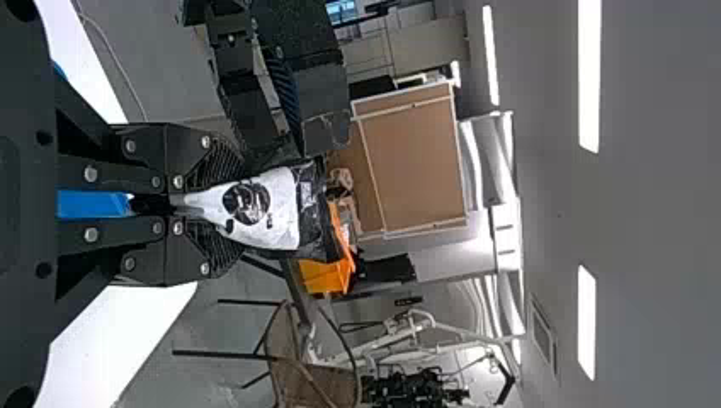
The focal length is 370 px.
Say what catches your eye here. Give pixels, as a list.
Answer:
- black packet [267, 208]

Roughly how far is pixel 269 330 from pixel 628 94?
8.644 ft

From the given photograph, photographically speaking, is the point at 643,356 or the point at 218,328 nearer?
the point at 218,328

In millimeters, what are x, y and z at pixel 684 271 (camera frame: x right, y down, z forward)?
(1962, 423, 2251)

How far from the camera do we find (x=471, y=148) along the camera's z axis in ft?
14.20

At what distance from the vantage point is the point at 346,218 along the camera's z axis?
68.22 inches

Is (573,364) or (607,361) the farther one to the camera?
(573,364)

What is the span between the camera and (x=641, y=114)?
233.5cm

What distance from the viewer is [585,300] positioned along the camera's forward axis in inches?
134.22

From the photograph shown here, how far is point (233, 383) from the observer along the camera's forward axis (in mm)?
2149

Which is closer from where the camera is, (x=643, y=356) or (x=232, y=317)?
(x=232, y=317)

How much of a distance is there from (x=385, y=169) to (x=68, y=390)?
3215mm

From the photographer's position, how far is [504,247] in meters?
4.76

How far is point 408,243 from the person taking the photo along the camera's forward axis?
4.94 metres

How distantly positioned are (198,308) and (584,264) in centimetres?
325.9

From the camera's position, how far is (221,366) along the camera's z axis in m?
2.08

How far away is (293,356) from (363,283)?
3.08 metres

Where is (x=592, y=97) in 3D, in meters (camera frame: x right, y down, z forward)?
(1.687, -0.780, 2.722)
